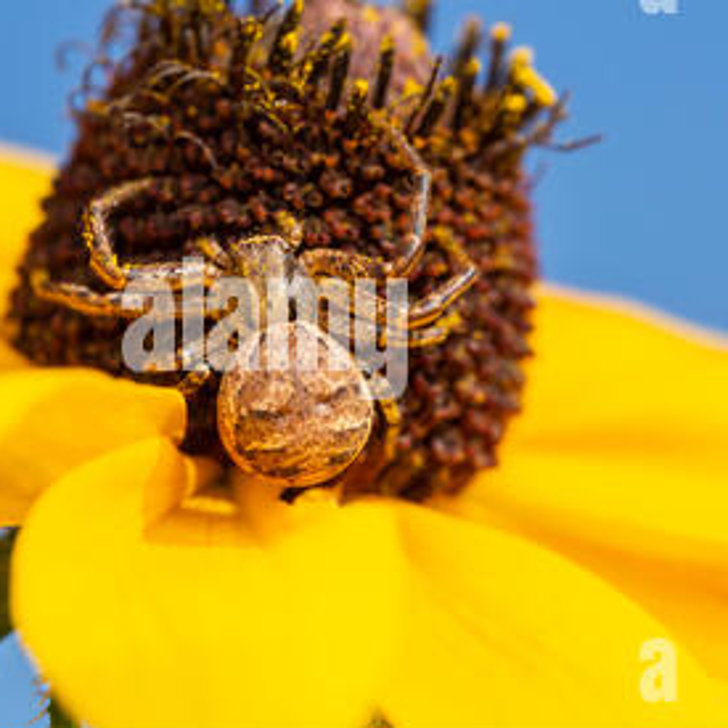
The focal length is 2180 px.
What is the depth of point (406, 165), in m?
0.061
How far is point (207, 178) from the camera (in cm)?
6.0
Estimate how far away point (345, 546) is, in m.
0.054
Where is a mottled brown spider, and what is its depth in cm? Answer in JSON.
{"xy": [313, 361], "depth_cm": 5.5}
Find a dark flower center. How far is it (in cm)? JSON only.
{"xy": [318, 170], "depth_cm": 6.0}
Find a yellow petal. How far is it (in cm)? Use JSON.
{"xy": [205, 599], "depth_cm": 5.1}
